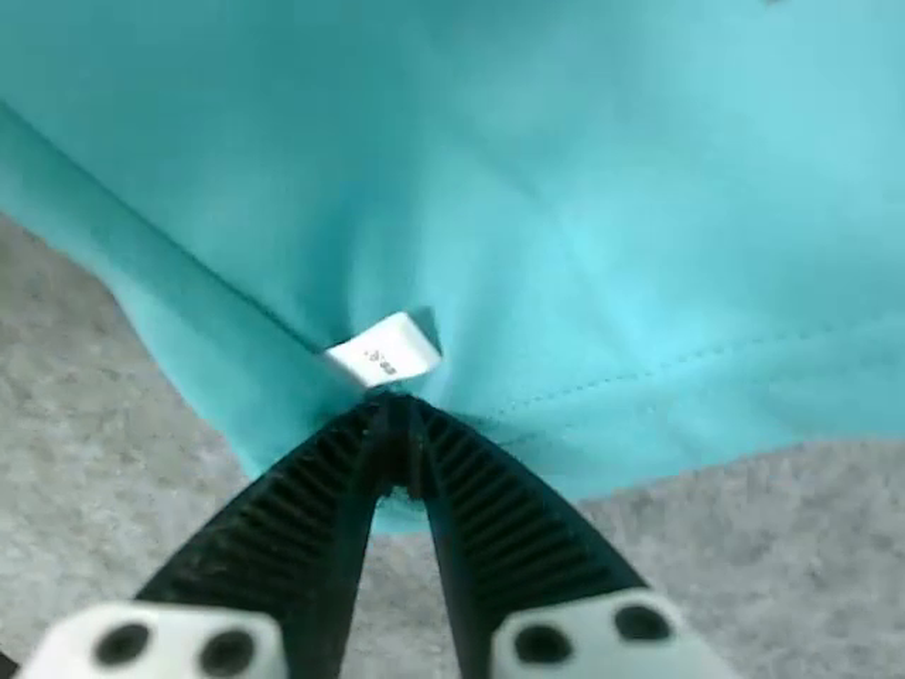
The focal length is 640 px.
**Question:** Could you tell me whether the white label would fit into a gap 3 cm wide? Yes or no?
**Answer:** yes

**Question:** How far away does the white label sit from the point where this was shot? Round it.
**Answer:** about 12 cm

